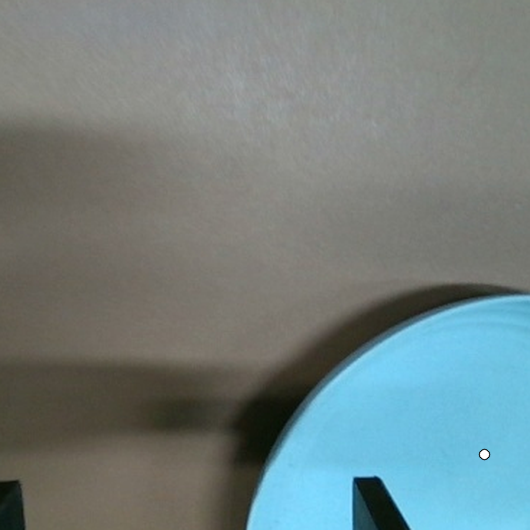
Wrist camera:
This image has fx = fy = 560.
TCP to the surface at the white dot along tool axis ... 7.2 cm
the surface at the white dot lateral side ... right
